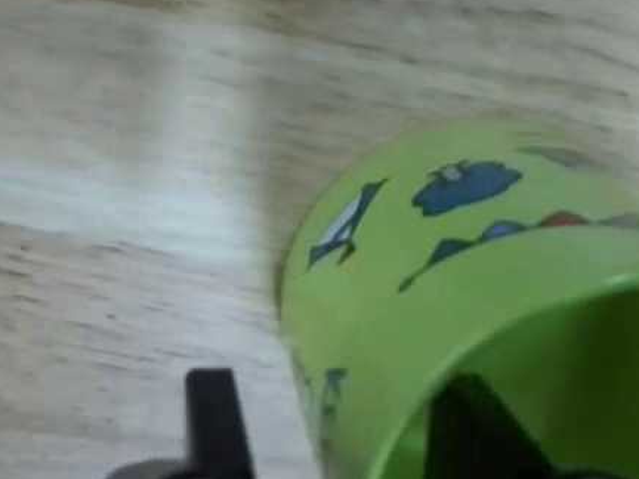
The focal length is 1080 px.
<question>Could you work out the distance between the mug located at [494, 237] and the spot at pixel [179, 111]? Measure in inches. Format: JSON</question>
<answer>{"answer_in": 3.2}</answer>
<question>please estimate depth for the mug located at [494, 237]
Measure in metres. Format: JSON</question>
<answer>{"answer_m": 0.180}</answer>
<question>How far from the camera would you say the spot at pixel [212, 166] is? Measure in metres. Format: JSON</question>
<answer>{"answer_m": 0.237}</answer>
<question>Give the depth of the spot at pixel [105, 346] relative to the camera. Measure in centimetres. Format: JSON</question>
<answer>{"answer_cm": 24.8}</answer>
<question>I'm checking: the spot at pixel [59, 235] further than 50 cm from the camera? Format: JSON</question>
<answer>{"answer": false}</answer>
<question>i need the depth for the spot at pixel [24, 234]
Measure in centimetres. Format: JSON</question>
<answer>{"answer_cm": 23.6}</answer>
